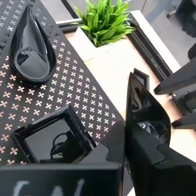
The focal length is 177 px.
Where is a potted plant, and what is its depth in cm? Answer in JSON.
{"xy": [106, 19], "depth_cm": 35.7}
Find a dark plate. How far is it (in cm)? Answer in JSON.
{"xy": [144, 117], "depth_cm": 11.6}
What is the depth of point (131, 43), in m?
0.59
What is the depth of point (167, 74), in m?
0.61
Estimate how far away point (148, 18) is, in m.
2.04
